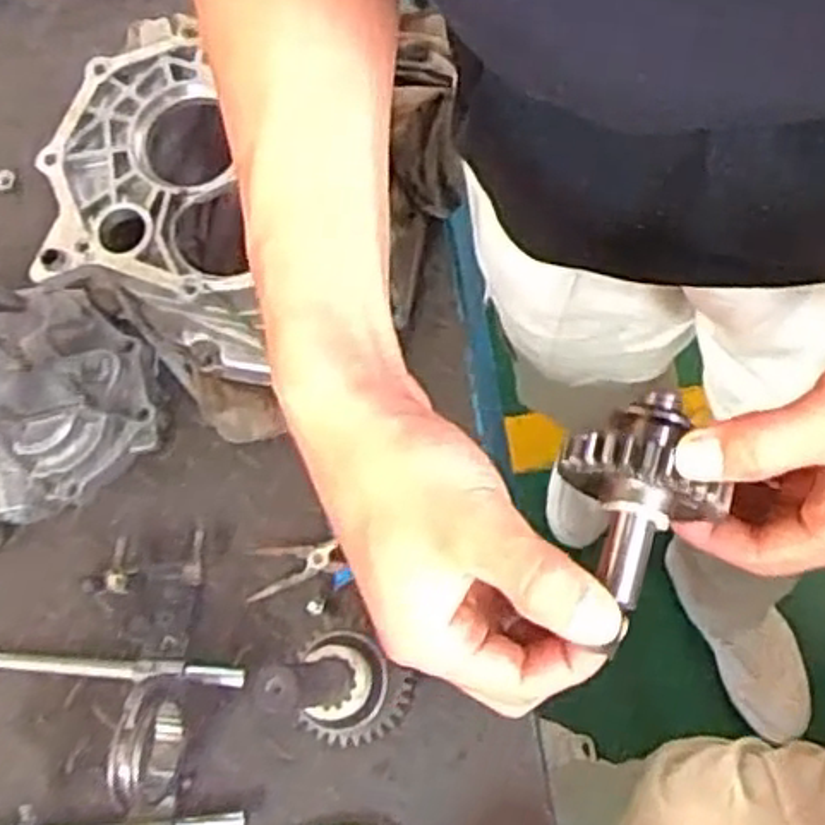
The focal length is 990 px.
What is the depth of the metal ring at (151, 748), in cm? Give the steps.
Edge pixels: (160, 680), (134, 817)
Actual size ≈ 8.8 cm
Size in the image = √((160 - 134)² + (817 - 680)²) = 139 px
Distance = focal length × actual size / size in the image = 990 × 8.8 / 139 = 62.7 cm
